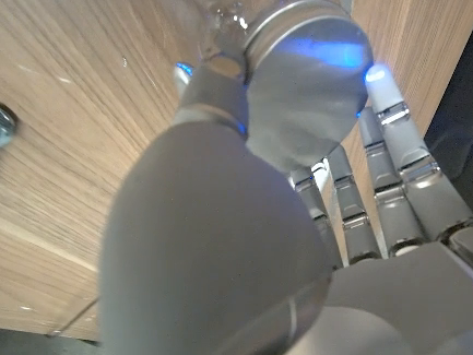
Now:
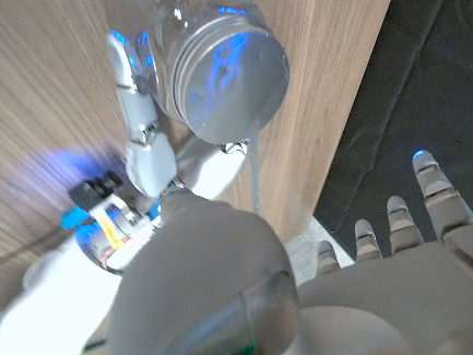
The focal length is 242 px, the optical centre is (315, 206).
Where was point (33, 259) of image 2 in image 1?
hidden
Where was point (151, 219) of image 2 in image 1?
hidden
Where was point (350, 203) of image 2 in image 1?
hidden
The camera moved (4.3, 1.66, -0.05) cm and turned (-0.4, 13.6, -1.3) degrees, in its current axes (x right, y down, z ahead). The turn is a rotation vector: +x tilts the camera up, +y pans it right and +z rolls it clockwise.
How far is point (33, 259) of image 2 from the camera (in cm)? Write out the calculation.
Match in image 1: hidden, so can't triangulate
Depth by eye ≈ 27.6 cm
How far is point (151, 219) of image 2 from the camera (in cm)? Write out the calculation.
Match in image 1: hidden, so can't triangulate
Depth by eye ≈ 23.8 cm
